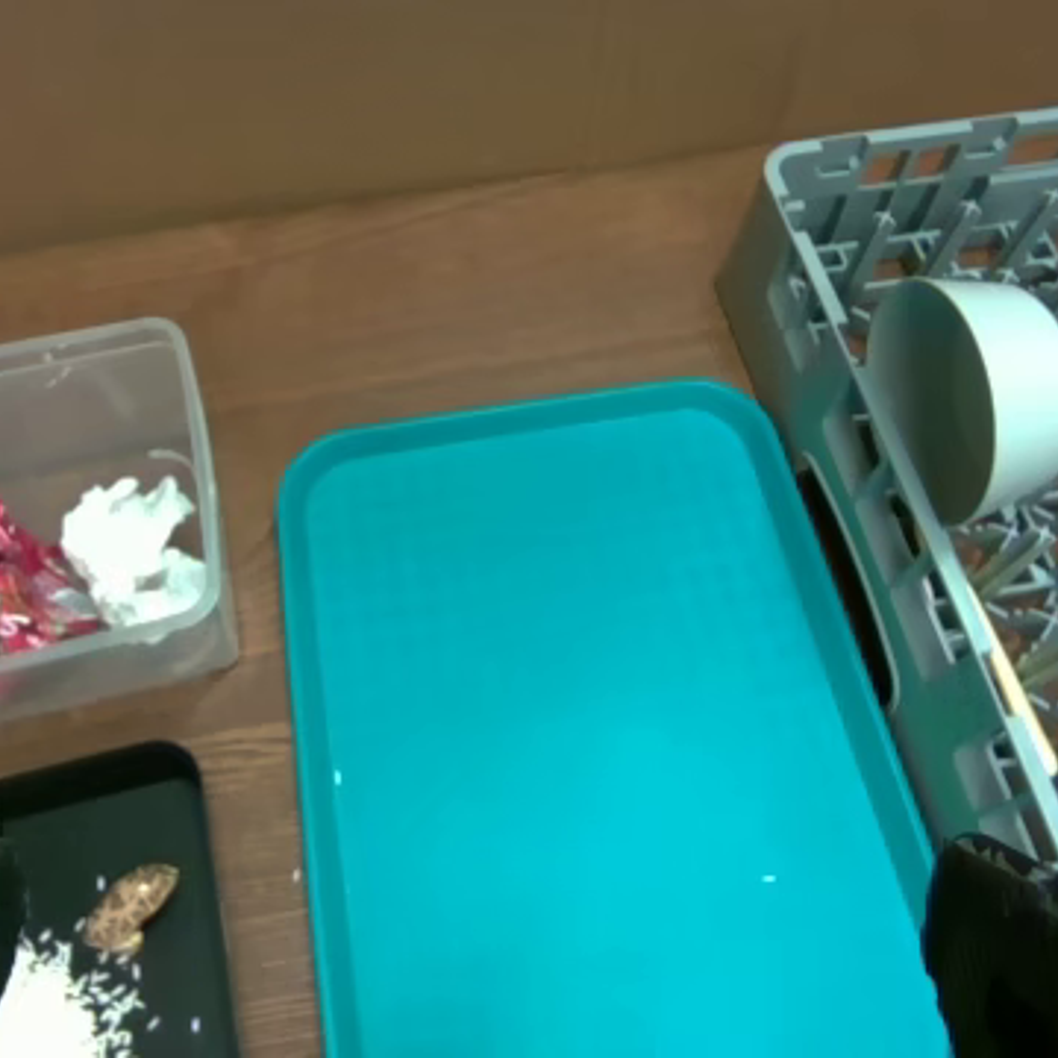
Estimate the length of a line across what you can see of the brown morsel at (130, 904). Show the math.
Real size ≈ 4.8 cm
Edges: (101, 952), (155, 864)
Size in pixels = √((155 − 101)² + (952 − 864)²) = 103 px
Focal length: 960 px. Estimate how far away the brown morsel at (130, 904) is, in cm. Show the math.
Distance from the camera = focal length × real size ÷ size in pixels = 960 × 4.8 ÷ 103 = 44.7 cm
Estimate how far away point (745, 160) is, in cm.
71.0
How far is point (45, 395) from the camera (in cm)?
53.6
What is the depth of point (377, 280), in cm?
66.0
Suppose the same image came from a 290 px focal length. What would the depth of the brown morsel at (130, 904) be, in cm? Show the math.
Distance from the camera = focal length × real size ÷ size in pixels = 290 × 4.8 ÷ 103 = 13.5 cm
